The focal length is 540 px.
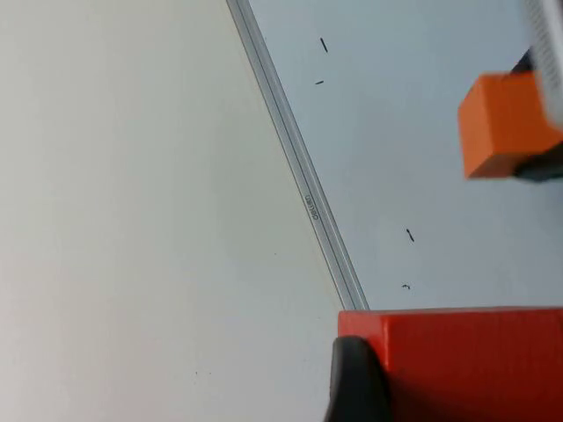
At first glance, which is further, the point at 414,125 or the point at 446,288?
the point at 414,125

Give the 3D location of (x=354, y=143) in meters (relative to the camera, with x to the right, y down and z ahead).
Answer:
(0.059, -0.066, 0.464)

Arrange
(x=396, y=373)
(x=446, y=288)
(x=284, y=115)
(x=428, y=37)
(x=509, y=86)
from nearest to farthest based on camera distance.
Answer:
(x=396, y=373)
(x=509, y=86)
(x=446, y=288)
(x=284, y=115)
(x=428, y=37)

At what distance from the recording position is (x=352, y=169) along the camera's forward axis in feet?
1.494

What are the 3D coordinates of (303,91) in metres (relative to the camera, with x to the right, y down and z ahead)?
(0.017, -0.114, 0.477)

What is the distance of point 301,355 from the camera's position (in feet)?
1.327

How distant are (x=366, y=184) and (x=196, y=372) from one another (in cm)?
20.2

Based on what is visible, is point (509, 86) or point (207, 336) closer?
point (509, 86)

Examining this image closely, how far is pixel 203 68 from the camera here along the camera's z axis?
48.3cm

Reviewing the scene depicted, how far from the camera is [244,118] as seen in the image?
46.9cm

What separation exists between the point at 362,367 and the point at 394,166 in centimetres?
37.7

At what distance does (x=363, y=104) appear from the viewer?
47.8 centimetres

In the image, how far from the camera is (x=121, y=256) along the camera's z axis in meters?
0.419

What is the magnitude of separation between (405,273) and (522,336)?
322 millimetres

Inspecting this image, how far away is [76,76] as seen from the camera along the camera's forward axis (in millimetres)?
469

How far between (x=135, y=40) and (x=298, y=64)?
0.485 feet

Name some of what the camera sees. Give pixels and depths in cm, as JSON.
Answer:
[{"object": "orange cube", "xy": [501, 123], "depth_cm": 30.0}, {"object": "red cube", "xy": [457, 356], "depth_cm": 10.9}]

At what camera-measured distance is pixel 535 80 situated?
288mm
